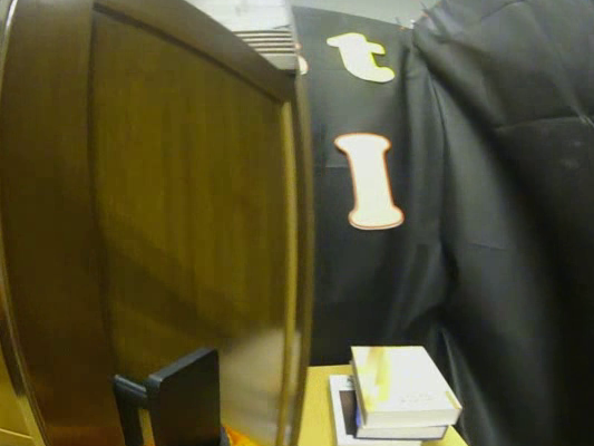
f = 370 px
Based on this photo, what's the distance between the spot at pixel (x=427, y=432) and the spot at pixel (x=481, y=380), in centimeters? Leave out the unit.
46.7
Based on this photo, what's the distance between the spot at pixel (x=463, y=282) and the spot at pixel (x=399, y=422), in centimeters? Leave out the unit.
56.0
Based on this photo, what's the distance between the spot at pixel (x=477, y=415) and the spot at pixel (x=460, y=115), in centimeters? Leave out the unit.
93.1
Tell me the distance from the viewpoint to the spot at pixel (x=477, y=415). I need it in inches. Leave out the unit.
30.3
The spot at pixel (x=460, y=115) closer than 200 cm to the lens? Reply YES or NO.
YES
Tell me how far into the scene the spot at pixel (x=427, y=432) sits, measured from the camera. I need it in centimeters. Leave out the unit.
47.2
